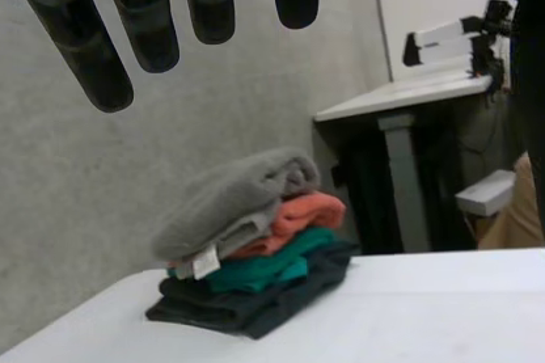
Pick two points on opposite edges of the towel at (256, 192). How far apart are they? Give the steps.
Real size ~ 23.2 cm
Edge pixels: (153, 247), (313, 162)
Apparent size = sqrt((313 - 153)**2 + (247 - 162)**2) = 181 px
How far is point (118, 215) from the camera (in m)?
0.972
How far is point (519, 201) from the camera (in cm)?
134.2
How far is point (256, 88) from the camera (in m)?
1.469
